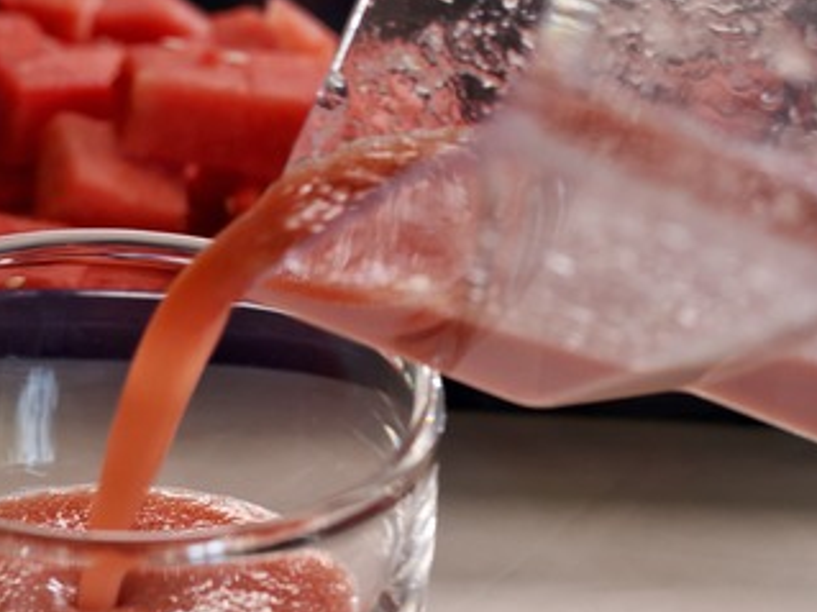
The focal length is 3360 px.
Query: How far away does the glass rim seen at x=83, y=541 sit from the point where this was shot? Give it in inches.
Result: 16 inches
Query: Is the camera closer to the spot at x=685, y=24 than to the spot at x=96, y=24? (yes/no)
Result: Yes
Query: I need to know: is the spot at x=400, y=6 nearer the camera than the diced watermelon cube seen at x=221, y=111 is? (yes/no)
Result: Yes
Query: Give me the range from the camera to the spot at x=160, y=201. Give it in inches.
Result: 26 inches
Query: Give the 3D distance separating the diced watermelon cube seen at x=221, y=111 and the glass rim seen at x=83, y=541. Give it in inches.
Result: 10 inches
